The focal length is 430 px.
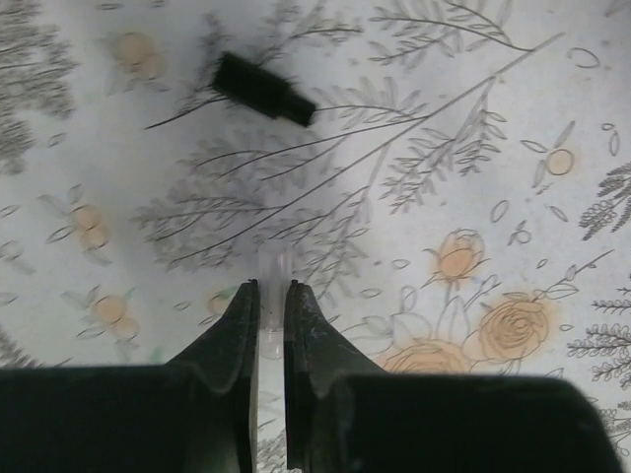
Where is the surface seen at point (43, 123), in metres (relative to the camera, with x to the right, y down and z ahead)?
(-0.093, -0.039, 0.138)

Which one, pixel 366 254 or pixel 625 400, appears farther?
pixel 625 400

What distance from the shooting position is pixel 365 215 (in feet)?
0.505

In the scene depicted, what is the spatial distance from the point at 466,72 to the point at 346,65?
0.131 ft

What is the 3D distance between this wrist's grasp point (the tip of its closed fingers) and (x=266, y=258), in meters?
0.015

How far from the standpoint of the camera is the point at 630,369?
0.178 m

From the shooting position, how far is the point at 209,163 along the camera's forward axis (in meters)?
0.145

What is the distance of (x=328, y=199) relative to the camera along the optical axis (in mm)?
151

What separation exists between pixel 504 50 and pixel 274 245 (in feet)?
0.329

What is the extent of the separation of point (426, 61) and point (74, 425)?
0.143 meters

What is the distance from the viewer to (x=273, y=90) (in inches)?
5.10

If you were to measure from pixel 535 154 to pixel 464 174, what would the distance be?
0.99 inches

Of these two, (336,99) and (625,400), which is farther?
(625,400)

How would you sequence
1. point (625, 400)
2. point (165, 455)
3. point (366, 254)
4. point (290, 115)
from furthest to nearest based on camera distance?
point (625, 400) > point (366, 254) > point (290, 115) > point (165, 455)

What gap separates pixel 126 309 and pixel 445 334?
124mm

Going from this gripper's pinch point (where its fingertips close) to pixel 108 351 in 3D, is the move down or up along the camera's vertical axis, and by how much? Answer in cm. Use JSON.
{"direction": "down", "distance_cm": 2.5}

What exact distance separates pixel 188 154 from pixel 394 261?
8.4 cm

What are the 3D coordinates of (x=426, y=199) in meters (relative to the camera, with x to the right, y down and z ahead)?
(0.039, -0.013, 0.154)

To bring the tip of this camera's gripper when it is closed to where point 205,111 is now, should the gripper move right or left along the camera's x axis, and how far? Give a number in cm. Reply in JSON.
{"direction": "left", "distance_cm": 2.4}

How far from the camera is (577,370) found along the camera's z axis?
177 mm

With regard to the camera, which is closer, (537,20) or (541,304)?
(537,20)

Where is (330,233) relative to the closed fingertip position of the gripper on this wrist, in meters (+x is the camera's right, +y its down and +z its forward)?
(0.018, -0.022, 0.006)

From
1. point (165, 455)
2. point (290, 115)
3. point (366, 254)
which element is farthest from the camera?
point (366, 254)

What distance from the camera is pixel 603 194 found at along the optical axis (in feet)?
0.517

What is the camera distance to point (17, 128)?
13.8 cm

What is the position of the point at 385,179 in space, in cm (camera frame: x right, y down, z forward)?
(2.4, -2.0, 15.1)

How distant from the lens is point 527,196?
156 mm
